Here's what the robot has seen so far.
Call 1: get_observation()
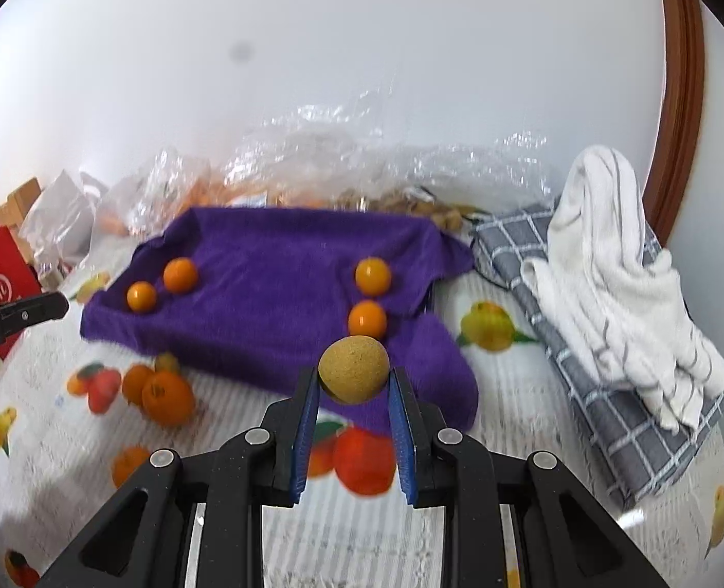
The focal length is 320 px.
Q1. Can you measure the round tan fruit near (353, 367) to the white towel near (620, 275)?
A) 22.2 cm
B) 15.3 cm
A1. A

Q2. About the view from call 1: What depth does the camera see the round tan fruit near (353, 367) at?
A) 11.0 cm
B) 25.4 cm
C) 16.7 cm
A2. A

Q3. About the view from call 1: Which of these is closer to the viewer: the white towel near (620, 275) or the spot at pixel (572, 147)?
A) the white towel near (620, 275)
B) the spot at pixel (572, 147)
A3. A

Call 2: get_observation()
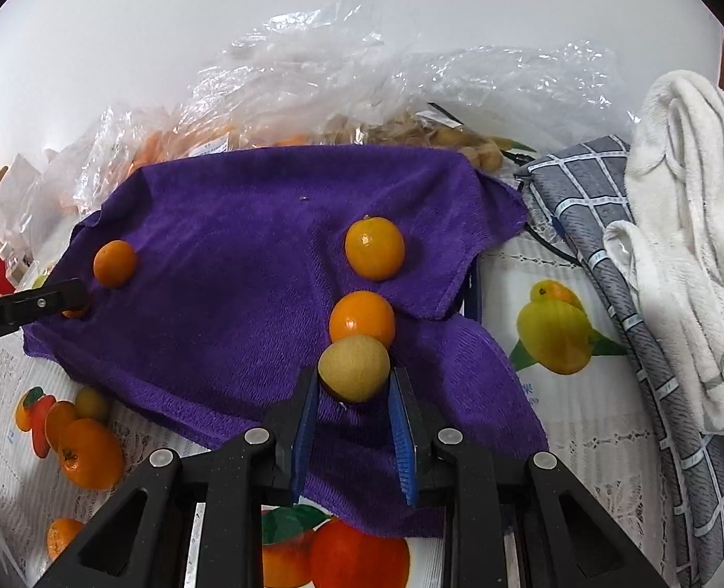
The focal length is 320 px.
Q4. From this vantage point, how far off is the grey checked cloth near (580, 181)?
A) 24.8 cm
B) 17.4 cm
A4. B

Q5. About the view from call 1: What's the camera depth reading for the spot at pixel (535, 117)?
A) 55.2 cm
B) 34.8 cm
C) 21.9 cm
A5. B

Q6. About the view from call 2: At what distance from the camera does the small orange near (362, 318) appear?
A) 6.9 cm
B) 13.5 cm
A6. B

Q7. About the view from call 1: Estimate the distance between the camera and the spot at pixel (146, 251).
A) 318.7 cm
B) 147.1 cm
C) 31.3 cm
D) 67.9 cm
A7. C

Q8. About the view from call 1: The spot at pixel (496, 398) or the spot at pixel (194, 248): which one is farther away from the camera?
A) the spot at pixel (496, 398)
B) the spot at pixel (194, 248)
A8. B

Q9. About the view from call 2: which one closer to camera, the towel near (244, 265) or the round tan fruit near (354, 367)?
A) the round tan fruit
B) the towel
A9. A

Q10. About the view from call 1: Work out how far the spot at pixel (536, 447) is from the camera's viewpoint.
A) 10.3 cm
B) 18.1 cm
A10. B

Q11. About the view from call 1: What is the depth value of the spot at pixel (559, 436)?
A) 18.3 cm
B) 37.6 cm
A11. A

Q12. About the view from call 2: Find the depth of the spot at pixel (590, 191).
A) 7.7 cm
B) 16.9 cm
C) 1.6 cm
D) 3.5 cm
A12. B

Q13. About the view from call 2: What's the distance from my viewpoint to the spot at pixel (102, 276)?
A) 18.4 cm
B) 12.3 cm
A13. A

